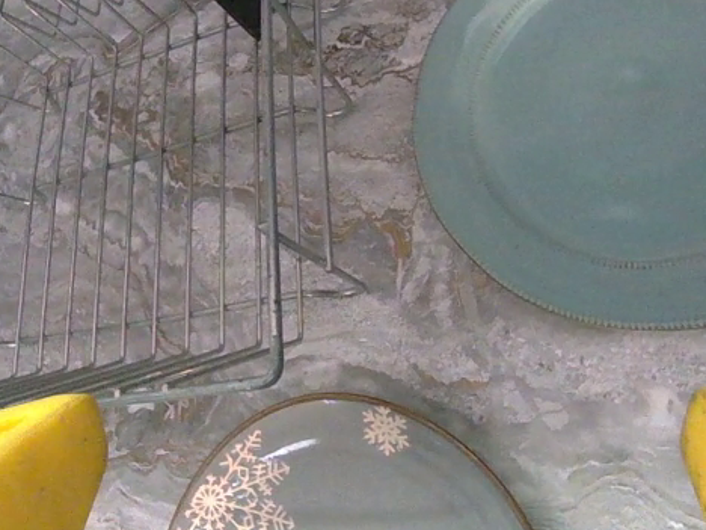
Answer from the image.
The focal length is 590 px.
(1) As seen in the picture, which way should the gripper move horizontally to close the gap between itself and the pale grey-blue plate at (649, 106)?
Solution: right
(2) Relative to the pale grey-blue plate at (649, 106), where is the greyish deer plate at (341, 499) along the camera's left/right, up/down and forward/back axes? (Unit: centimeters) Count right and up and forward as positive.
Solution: [-14.9, -19.3, 0.7]
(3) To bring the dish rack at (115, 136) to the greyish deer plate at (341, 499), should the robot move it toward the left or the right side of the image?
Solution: right
